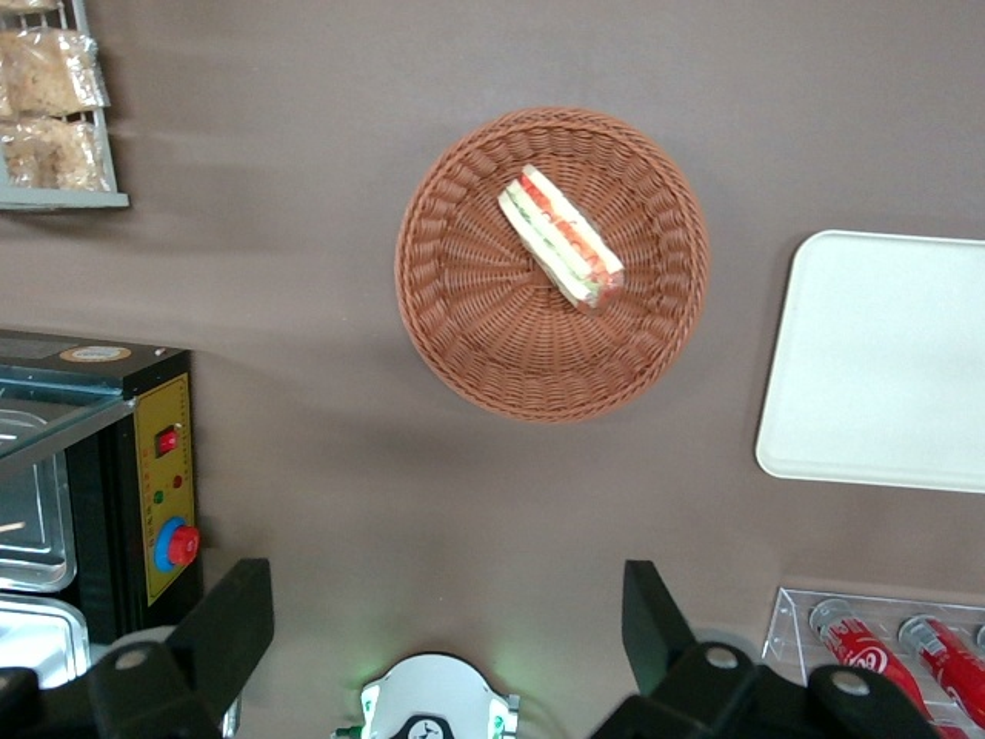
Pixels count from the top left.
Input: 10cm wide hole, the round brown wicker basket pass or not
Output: no
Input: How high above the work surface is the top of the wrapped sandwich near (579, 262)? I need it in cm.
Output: roughly 12.9cm
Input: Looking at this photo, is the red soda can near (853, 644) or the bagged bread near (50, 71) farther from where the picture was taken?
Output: the red soda can
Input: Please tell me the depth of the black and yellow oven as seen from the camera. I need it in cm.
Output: roughly 56.0cm
